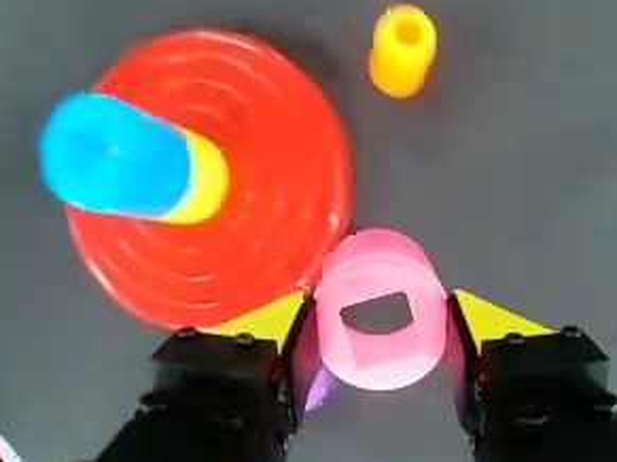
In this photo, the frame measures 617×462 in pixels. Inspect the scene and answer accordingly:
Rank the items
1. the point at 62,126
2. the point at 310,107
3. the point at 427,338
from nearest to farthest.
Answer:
the point at 427,338 < the point at 62,126 < the point at 310,107

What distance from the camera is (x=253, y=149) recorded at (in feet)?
0.751

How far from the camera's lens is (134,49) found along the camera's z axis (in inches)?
10.24

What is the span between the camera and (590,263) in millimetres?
233

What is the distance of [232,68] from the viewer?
0.229m

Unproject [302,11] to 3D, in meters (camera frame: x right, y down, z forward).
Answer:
(-0.007, -0.130, 0.247)

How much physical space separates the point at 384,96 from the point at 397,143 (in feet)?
0.092

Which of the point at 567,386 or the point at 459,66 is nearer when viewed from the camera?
the point at 567,386

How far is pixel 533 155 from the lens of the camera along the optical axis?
23.5 centimetres

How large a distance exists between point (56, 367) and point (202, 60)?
0.769 feet

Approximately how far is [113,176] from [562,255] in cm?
23.6

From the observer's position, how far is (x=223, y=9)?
0.830ft

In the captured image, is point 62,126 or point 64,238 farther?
point 64,238

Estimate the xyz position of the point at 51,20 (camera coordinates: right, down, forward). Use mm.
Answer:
(-200, -139, 268)

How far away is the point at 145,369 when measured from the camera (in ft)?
0.871

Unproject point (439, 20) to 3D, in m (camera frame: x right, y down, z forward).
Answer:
(0.076, -0.125, 0.238)

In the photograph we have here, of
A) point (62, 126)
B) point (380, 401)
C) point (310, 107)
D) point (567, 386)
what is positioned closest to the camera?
point (567, 386)

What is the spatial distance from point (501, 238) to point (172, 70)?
0.685 feet

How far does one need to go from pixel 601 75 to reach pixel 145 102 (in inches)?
11.00

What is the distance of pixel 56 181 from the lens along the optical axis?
0.459ft

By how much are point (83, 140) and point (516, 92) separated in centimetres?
22.8

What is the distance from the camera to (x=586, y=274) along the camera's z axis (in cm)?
23.4

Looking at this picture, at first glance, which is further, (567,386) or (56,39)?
(56,39)
